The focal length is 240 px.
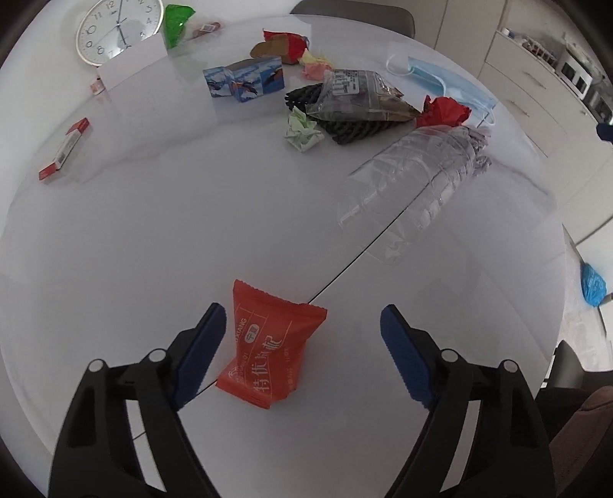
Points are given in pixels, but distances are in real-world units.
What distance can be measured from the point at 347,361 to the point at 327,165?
0.15 m

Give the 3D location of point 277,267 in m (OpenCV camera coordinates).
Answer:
(-0.016, 0.011, 0.154)

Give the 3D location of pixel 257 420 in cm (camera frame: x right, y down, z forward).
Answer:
(-2.5, 9.9, 10.9)

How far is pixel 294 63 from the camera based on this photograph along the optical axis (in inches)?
11.08

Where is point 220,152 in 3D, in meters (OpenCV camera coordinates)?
(-0.078, -0.095, 0.204)

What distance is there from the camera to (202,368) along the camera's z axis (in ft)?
0.26

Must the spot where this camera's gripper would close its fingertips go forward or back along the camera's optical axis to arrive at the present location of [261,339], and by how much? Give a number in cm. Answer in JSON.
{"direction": "back", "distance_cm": 2.9}

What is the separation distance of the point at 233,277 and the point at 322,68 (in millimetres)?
284

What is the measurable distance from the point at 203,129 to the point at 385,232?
220 mm

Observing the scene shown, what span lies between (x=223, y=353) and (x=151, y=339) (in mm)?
62

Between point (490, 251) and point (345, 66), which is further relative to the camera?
point (345, 66)

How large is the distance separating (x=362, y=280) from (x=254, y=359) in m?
0.08

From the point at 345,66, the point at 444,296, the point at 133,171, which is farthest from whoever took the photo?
the point at 345,66

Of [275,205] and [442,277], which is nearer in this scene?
[442,277]

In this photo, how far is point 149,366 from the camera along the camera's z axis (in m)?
0.06

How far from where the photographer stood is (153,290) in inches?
5.87

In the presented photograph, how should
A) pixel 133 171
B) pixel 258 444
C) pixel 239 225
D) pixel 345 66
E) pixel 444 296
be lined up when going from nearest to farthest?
pixel 258 444 < pixel 444 296 < pixel 239 225 < pixel 133 171 < pixel 345 66

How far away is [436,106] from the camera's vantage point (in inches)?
7.50

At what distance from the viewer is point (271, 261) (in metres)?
0.16

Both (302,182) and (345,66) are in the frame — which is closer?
(302,182)

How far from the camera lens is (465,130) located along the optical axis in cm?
15.9

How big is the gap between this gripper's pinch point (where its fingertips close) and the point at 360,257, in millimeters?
53

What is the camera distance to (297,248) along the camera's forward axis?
159 mm

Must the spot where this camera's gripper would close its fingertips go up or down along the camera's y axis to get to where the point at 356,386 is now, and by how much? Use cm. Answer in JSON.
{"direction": "down", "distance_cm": 4.3}

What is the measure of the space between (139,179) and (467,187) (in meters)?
0.32

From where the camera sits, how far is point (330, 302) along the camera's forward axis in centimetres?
14.0

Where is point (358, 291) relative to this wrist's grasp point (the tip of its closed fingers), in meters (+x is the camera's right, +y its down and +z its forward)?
(0.035, -0.010, 0.010)
